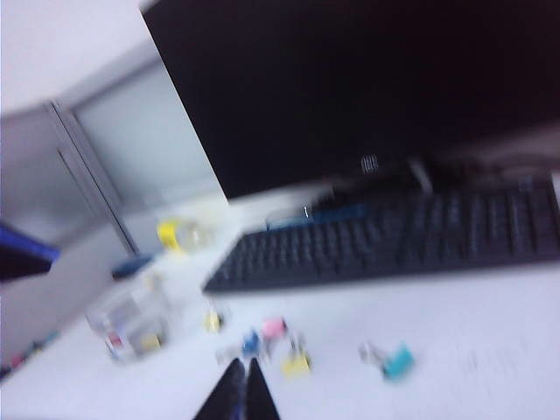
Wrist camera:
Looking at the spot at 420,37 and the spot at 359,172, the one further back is the spot at 359,172.
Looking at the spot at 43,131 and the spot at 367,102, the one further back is the spot at 43,131.
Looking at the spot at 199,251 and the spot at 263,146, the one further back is the spot at 199,251.
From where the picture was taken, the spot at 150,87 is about 78 cm away.
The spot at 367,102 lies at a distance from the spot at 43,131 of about 74 cm.
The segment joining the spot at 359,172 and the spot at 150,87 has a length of 48 cm.
